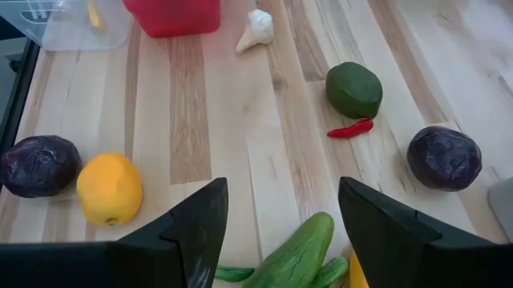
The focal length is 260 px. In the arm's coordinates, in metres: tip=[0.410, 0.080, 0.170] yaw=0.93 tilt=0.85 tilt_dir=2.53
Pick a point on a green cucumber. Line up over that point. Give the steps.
Green cucumber: pixel (296, 252)
Going straight down, the gripper lands at: (278, 244)
Offset right in the picture ≈ 0.015 m
Offset up in the picture ≈ -0.011 m
Picture right, in the arm's axes = (cos(yaw), sin(yaw)) = (cos(0.93), sin(0.93)) = (0.598, 0.802)
Picture up, in the arm's axes = (-sin(yaw), cos(yaw)) = (-0.802, 0.598)
Move = offset right · picture right + offset up · picture up = 0.015 · (0.598, 0.802) + (-0.011) · (-0.802, 0.598) = (0.018, 0.005) m
Goal = tip + move = (0.410, 0.080) + (0.018, 0.005) = (0.428, 0.085) m
Distance to move = √(0.018² + 0.005²) = 0.019 m
Already lined up (within 0.02 m)? 0.019 < 0.02, so yes
